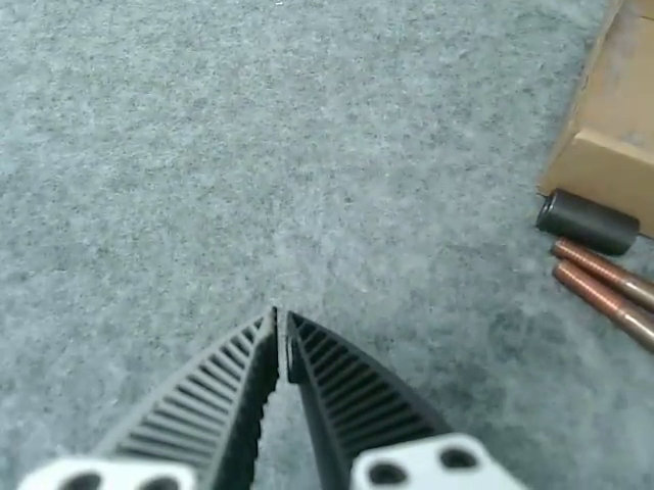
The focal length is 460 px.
the point at (x=127, y=42) camera distance (mm): 288
the point at (x=524, y=134) vs the point at (x=219, y=423) depth delta (mm): 136
the point at (x=333, y=180) vs the point at (x=617, y=366) depth delta (mm): 53
closer: the point at (x=272, y=349) or the point at (x=120, y=183): point at (x=272, y=349)
